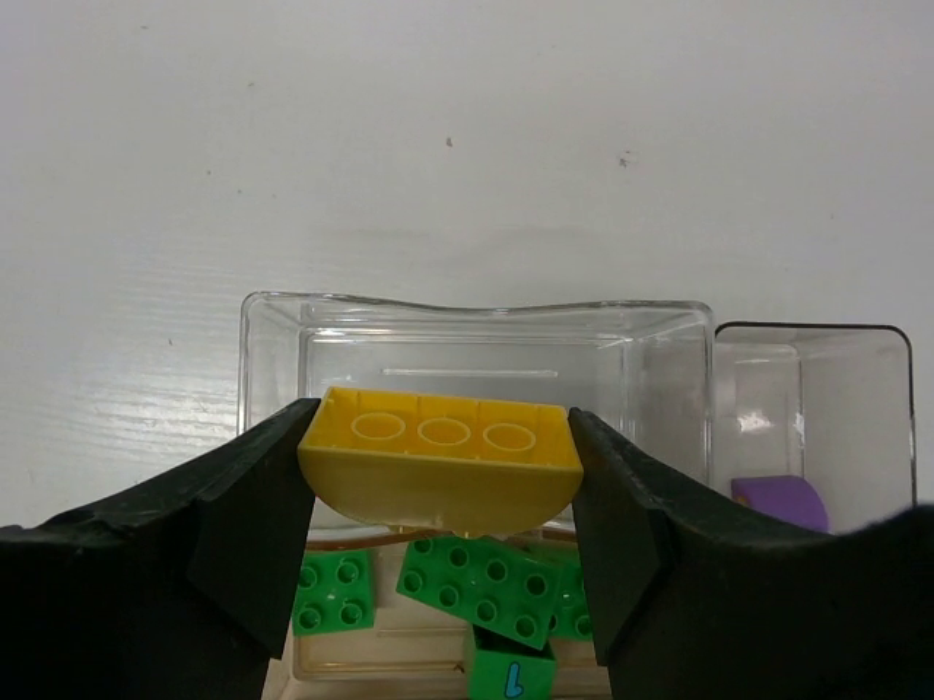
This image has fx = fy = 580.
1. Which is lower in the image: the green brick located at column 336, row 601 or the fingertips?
the green brick located at column 336, row 601
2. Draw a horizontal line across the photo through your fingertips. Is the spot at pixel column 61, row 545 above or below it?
below
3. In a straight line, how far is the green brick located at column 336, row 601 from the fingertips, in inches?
4.6
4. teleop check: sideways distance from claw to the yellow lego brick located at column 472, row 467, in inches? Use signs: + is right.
0.3
